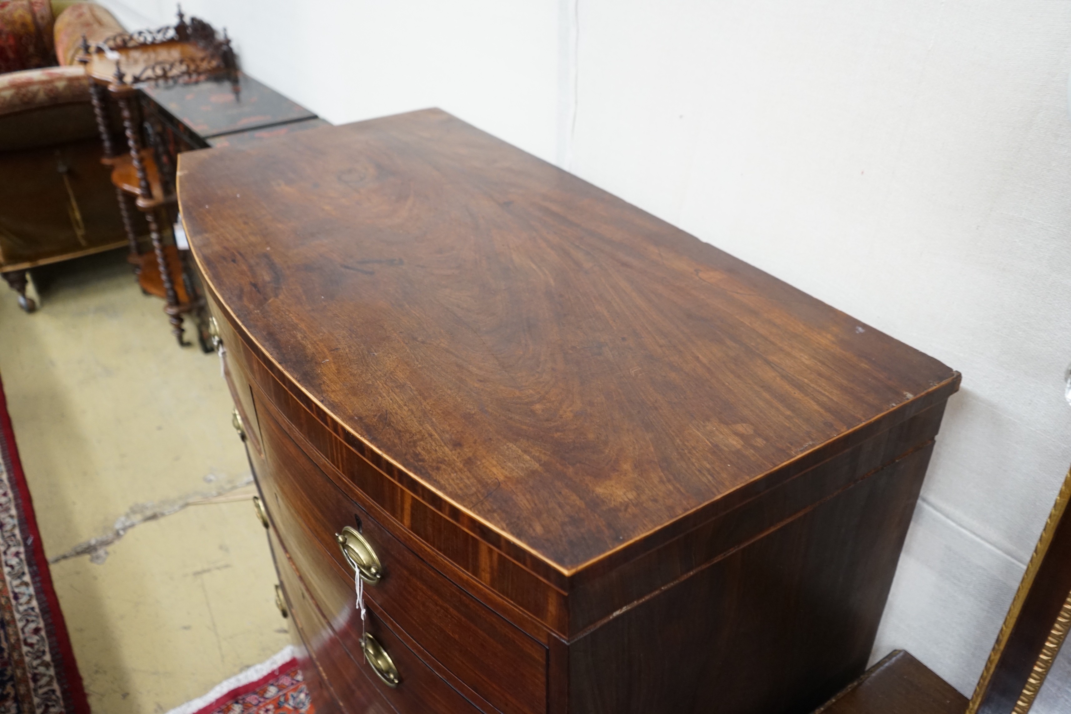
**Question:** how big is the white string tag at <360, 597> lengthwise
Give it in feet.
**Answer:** 0.3 ft

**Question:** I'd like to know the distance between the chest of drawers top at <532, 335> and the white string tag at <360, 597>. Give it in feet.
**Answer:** 1.3 ft

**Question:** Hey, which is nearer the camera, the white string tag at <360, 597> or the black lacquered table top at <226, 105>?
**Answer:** The white string tag

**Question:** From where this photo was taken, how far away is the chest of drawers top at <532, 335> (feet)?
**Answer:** 4.3 ft

